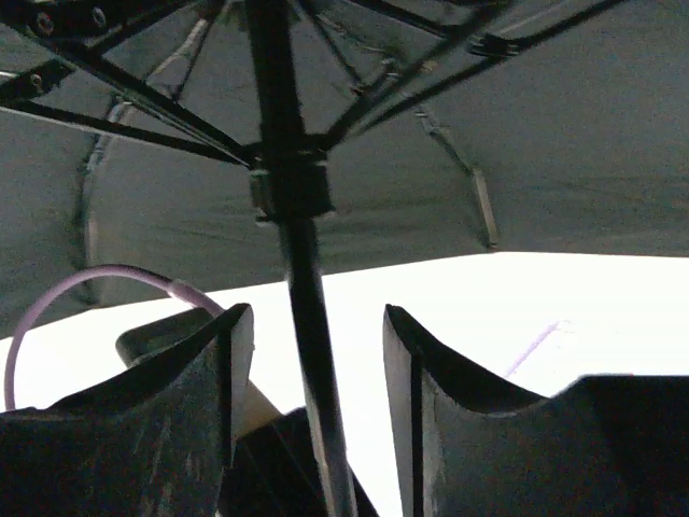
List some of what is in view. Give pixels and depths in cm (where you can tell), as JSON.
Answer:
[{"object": "purple cable", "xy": [52, 295]}, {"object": "hub", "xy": [291, 183], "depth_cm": 12.4}]

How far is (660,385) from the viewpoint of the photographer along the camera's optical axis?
0.034 metres

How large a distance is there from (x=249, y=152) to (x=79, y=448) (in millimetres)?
90

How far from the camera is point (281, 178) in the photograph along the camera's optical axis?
0.124 meters

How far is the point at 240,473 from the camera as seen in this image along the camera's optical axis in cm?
17.3

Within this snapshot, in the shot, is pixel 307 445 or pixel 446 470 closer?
pixel 446 470

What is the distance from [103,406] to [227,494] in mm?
117

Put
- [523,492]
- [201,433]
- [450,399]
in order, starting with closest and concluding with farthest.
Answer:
[523,492]
[450,399]
[201,433]

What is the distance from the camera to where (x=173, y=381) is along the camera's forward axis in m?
0.084

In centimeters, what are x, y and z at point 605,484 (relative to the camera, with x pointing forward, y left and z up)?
(3.8, -2.1, -1.8)

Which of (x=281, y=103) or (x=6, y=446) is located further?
(x=281, y=103)

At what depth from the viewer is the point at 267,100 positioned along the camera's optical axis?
124mm

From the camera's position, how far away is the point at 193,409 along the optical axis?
9.4 centimetres

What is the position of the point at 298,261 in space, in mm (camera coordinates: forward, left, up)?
(127, 13, -1)

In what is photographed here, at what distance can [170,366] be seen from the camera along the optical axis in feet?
0.299

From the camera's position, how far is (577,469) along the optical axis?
4.2 cm

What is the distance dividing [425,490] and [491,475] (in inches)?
1.63

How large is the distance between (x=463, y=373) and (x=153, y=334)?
0.143m
